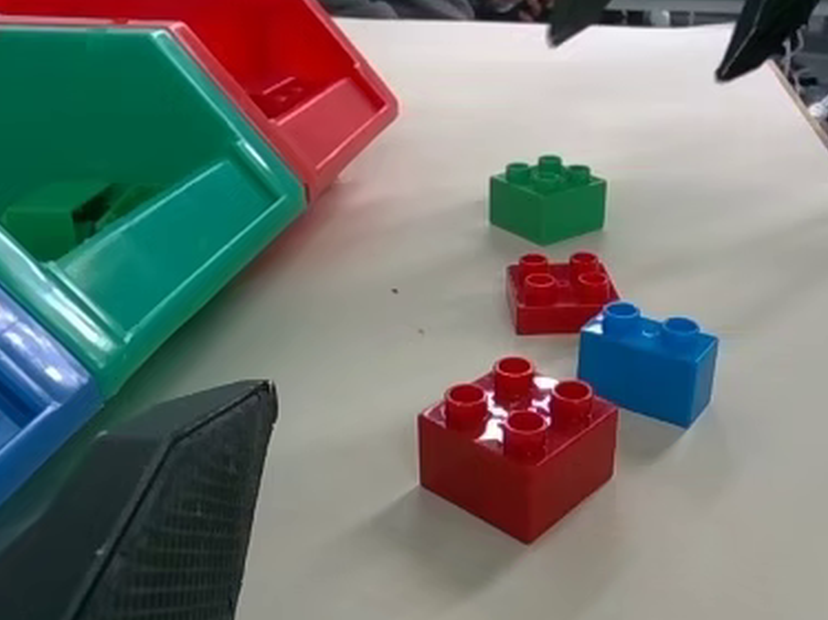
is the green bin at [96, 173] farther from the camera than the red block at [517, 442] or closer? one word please farther
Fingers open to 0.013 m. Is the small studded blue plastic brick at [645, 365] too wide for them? Yes
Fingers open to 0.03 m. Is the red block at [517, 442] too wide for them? Yes
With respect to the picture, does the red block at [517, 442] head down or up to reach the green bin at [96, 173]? up
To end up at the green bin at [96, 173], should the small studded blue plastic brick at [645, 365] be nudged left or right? left
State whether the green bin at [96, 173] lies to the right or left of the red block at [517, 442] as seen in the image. left
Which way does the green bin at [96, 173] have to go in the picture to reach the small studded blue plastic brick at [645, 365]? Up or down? down
